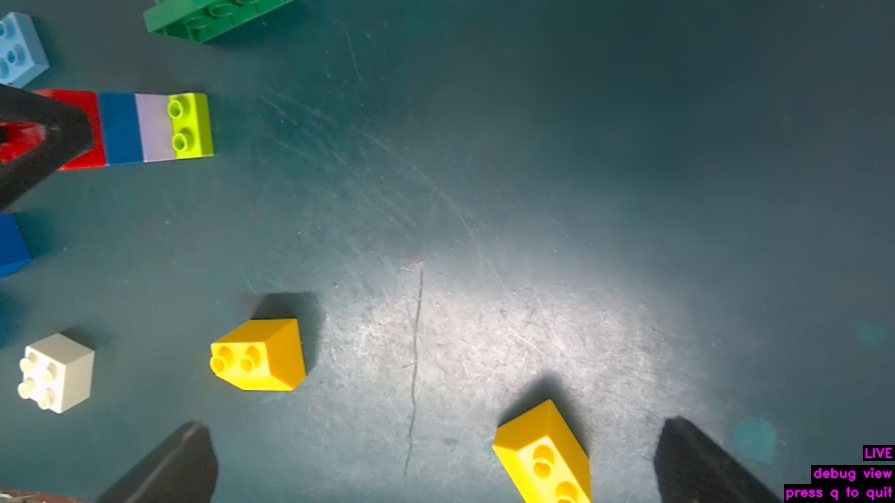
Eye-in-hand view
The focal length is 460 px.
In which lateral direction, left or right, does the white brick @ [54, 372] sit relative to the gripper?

left

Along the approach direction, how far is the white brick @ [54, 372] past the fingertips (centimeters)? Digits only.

13.9

